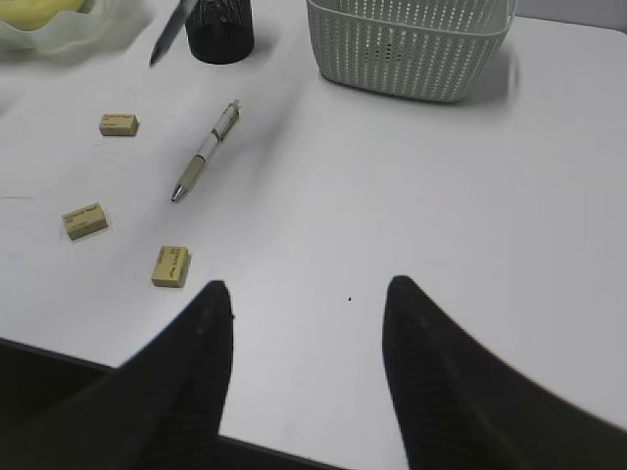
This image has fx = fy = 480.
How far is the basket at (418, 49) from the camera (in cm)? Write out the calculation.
Real span ≈ 17.5 cm
Opposite edges: (313, 50), (496, 50)
Span in the image = 496 - 313 = 183 px
Depth = focal length · real span / span in the image = 480 · 17.5 / 183 = 45.9 cm
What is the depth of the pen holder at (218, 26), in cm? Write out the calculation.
Real span ≈ 7.1 cm
Opposite edges: (187, 32), (253, 32)
Span in the image = 253 - 187 = 66 px
Depth = focal length · real span / span in the image = 480 · 7.1 / 66 = 51.6 cm
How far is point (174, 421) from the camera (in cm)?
7.1
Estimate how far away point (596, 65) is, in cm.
54.6
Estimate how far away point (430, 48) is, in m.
0.446
